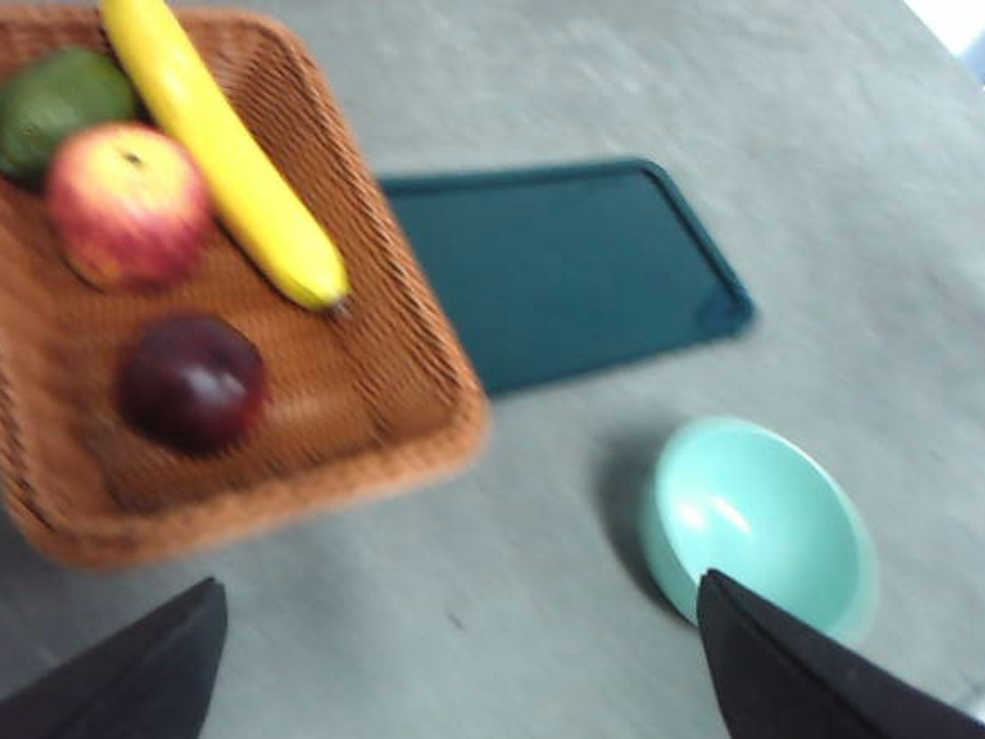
Query: The plum width, in centimetres? Number only.
Result: 5.7
Query: width of the apple, in centimetres? Number only.
Result: 6.7
Query: For the log: distance between the plum at pixel column 193, row 383 and the apple at pixel column 126, row 203, in centimetres? Number only.
Result: 8.7
